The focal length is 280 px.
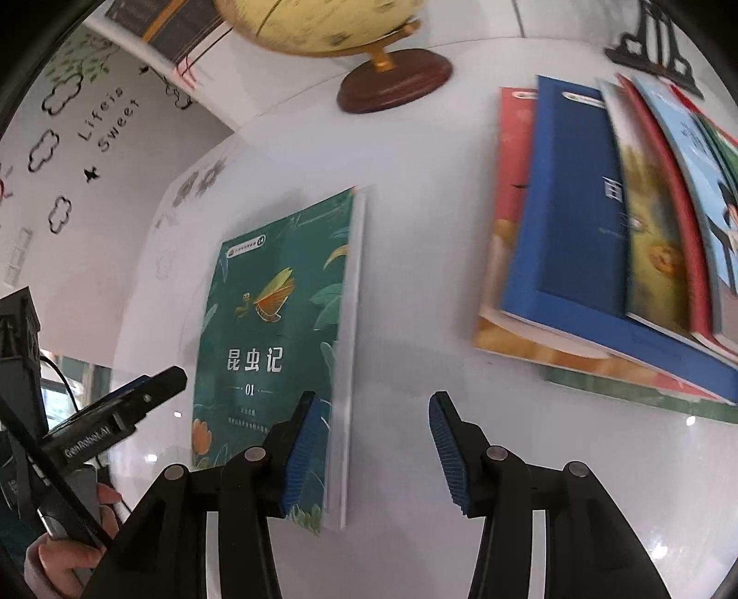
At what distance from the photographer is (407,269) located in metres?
0.17

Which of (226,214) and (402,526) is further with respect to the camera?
(226,214)

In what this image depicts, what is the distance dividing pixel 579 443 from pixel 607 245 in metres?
0.10

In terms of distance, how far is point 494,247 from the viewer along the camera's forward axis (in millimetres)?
137

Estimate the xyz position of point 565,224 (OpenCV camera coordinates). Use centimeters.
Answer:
(10.1, -5.4, 11.7)

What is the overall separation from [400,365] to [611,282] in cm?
12.4

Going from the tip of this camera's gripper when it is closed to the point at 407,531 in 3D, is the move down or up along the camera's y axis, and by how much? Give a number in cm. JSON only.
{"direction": "down", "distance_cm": 8.2}

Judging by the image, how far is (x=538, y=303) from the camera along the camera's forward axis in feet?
0.38

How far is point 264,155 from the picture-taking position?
0.988 ft

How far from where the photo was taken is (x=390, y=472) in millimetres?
146

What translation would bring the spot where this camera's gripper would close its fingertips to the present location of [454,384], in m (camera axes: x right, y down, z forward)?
(0.042, -0.006, 0.015)

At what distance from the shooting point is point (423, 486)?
0.446 feet

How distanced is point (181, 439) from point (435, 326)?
0.925 feet

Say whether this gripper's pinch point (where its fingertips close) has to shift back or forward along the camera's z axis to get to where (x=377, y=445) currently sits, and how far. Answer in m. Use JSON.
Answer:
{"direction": "forward", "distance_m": 0.024}

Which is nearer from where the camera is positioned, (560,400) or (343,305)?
(560,400)

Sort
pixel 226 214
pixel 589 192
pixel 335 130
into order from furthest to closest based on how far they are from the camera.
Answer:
1. pixel 226 214
2. pixel 335 130
3. pixel 589 192

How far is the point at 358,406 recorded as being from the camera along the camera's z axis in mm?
165

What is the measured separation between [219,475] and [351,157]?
254mm

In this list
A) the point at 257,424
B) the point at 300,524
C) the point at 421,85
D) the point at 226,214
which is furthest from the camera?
the point at 226,214

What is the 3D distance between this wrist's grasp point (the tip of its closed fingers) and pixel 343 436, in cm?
4.8

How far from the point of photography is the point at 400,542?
0.13 m

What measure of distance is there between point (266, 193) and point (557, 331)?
0.29 metres

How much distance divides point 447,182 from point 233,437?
0.25 m

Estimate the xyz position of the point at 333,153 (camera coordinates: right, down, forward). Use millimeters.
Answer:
(-37, -167, 237)

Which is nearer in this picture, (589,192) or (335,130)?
(589,192)

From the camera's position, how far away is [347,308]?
7.18 inches

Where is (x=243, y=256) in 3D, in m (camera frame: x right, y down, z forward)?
(-0.120, -0.065, 0.241)
